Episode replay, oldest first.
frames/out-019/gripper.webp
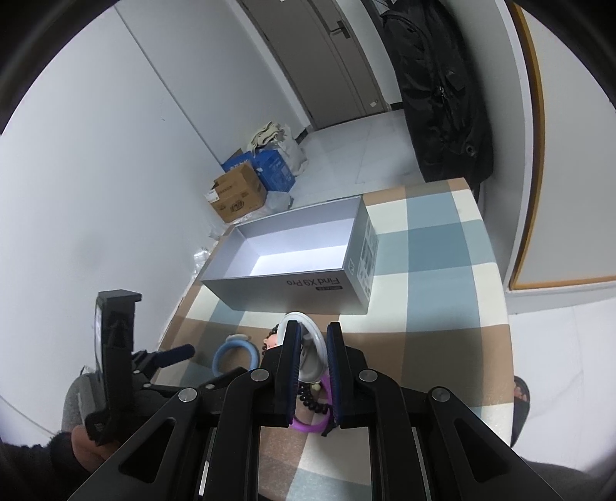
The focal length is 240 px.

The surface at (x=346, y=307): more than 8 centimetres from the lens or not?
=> Yes.
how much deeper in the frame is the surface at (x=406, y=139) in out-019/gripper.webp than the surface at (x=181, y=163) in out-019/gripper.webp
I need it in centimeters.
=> 30.7 centimetres, approximately.
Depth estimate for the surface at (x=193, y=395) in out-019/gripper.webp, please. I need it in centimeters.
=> Approximately 6.2 centimetres.
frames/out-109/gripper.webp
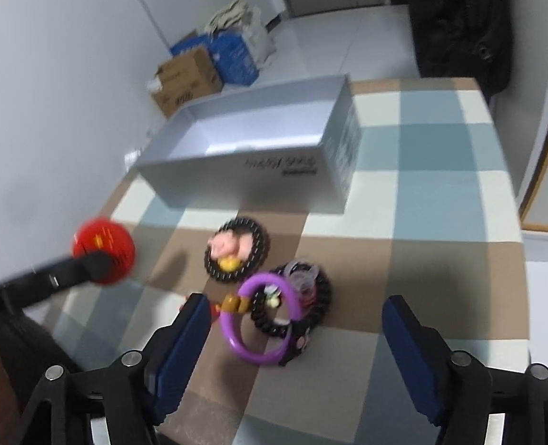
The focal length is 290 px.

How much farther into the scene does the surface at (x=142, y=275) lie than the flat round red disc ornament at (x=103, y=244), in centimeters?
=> 8.6 centimetres farther.
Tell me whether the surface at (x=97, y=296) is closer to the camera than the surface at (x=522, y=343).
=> No.
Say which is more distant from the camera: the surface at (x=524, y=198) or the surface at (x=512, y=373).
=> The surface at (x=524, y=198) sits farther back.
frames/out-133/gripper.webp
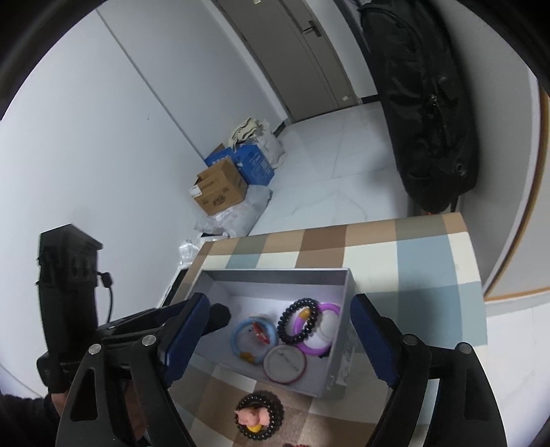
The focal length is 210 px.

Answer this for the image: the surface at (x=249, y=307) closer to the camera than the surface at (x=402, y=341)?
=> No.
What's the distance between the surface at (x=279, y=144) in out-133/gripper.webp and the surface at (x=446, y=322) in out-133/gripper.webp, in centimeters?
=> They're about 166.3 centimetres apart.
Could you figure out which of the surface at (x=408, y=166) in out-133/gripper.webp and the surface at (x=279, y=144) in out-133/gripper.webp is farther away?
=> I think the surface at (x=279, y=144) in out-133/gripper.webp.
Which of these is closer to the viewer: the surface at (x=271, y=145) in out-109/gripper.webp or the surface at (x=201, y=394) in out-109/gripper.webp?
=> Closer: the surface at (x=201, y=394) in out-109/gripper.webp
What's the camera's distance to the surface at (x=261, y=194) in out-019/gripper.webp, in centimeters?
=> 119.8 centimetres.
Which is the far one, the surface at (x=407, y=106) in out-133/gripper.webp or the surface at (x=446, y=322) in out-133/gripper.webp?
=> I think the surface at (x=407, y=106) in out-133/gripper.webp.
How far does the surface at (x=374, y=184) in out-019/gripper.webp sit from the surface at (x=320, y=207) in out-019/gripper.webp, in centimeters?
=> 99.9 centimetres or so.
